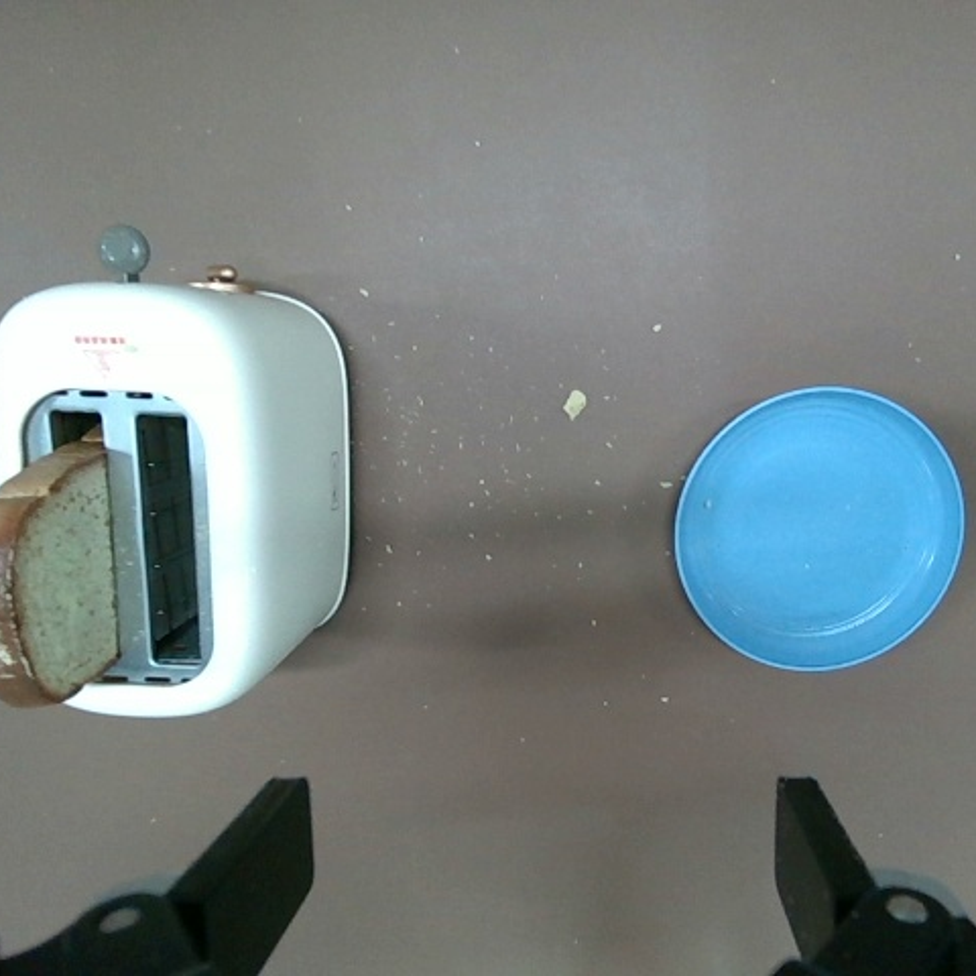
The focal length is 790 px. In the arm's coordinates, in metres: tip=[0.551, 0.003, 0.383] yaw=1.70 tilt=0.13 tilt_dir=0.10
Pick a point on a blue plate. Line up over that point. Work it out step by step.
Blue plate: at (822, 507)
Where the gripper would land: (582, 464)
Offset right in the image ≈ 0.166 m
Offset up in the image ≈ -0.033 m
Image right, in the arm's axes = (cos(yaw), sin(yaw)) = (cos(1.70), sin(1.70)) = (-0.129, 0.992)
Image up, in the arm's axes = (-sin(yaw), cos(yaw)) = (-0.992, -0.129)
Move = offset right × image right + offset up × image up = 0.166 × (-0.129, 0.992) + (-0.033) × (-0.992, -0.129) = (0.011, 0.169) m
Target = tip + move = (0.551, 0.003) + (0.011, 0.169) = (0.562, 0.172) m
Length of the move = √(0.011² + 0.169²) = 0.169 m
Lined up before the move (within 0.02 m)? 0.169 ≥ 0.02, so no
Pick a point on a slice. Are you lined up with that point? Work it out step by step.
Slice: at (35, 539)
Where the gripper would land: (582, 464)
Offset right in the image ≈ -0.228 m
Offset up in the image ≈ 0.012 m (measured parallel to the ground, though from here the point appears below the landing spot)
Image right, in the arm's axes = (cos(yaw), sin(yaw)) = (cos(1.70), sin(1.70)) = (-0.129, 0.992)
Image up, in the arm's axes = (-sin(yaw), cos(yaw)) = (-0.992, -0.129)
Move = offset right × image right + offset up × image up = -0.228 × (-0.129, 0.992) + 0.012 × (-0.992, -0.129) = (0.018, -0.228) m
Target = tip + move = (0.551, 0.003) + (0.018, -0.228) = (0.569, -0.225) m
Length of the move = √(0.018² + (-0.228)²) = 0.229 m
Lined up (within 0.02 m)? 0.229 ≥ 0.02, so no
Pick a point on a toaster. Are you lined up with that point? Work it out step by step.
Toaster: at (212, 381)
Where the gripper would land: (582, 464)
Offset right in the image ≈ -0.173 m
Offset up in the image ≈ 0.073 m
Image right, in the arm's axes = (cos(yaw), sin(yaw)) = (cos(1.70), sin(1.70)) = (-0.129, 0.992)
Image up, in the arm's axes = (-sin(yaw), cos(yaw)) = (-0.992, -0.129)
Move = offset right × image right + offset up × image up = -0.173 × (-0.129, 0.992) + 0.073 × (-0.992, -0.129) = (-0.050, -0.181) m
Target = tip + move = (0.551, 0.003) + (-0.050, -0.181) = (0.501, -0.178) m
Length of the move = √((-0.050)² + (-0.181)²) = 0.188 m
Lined up (within 0.02 m)? 0.188 ≥ 0.02, so no
